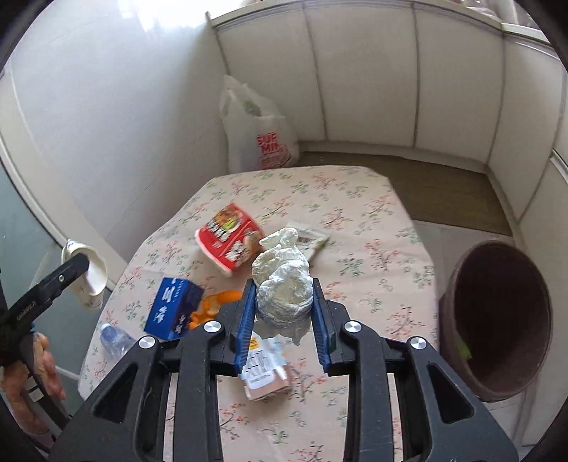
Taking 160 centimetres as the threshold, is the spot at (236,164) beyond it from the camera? No
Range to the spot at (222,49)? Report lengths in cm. 68.6 centimetres
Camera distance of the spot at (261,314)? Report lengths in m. 0.103 metres
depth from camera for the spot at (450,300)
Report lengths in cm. 21.5 centimetres
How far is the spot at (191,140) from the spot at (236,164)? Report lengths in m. 0.230 metres
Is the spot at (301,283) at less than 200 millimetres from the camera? Yes
